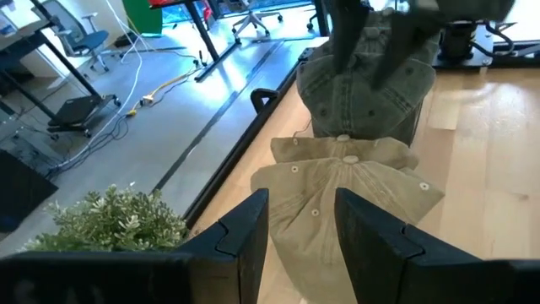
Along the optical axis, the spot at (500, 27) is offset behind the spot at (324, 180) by 0.29 metres.
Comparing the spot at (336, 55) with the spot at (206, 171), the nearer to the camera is the spot at (336, 55).
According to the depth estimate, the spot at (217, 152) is 2.03 metres from the camera.
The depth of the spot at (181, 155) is 2.14 metres.
